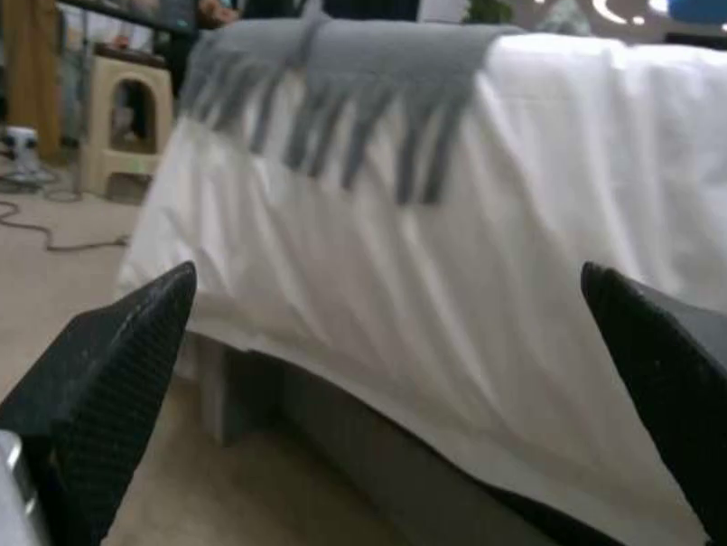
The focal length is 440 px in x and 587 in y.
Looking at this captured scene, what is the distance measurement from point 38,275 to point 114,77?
2.451ft

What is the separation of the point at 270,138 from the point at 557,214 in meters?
0.284

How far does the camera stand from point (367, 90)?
383 mm

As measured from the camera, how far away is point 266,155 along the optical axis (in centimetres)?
45.5

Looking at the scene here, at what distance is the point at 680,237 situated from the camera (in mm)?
261

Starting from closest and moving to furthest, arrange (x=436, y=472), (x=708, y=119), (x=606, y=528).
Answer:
1. (x=708, y=119)
2. (x=606, y=528)
3. (x=436, y=472)

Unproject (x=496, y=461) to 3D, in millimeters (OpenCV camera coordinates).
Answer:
(114, 122, 383)

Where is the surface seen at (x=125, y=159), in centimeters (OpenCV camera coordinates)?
(-93.8, -33.4, 169.6)

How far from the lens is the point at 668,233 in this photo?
0.868 feet

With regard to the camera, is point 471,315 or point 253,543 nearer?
point 471,315

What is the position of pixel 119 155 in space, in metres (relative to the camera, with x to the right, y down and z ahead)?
(-0.957, -0.343, 1.685)

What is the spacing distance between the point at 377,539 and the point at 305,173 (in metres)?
0.420

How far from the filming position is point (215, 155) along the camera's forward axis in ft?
1.651

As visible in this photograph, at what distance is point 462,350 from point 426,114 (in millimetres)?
145

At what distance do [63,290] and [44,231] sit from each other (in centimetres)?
37.3

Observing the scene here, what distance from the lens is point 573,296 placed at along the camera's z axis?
30.1 centimetres

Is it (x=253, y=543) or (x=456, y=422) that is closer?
(x=456, y=422)

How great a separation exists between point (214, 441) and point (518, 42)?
630 mm

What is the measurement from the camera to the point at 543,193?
11.99 inches

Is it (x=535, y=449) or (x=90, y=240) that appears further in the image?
(x=90, y=240)

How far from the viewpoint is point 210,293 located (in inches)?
20.34

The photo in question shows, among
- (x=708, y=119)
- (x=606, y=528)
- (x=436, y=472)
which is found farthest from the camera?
(x=436, y=472)

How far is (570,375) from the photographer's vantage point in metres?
0.311
